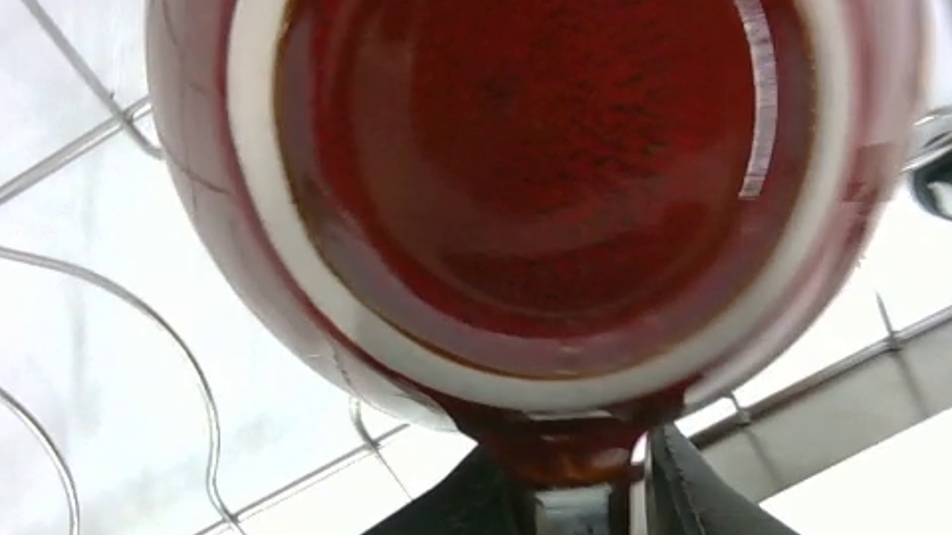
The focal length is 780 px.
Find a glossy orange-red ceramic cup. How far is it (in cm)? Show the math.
Position in the image: (536, 141)
Endpoints: (197, 223), (869, 223)
Apparent size = 869 - 197 = 672 px
Physical size: about 8.7 cm
Depth = focal length * physical size / apparent size = 780 * 8.7 / 672 = 10.1 cm
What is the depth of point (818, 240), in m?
0.098
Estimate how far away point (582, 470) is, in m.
0.111
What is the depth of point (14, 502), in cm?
22.3
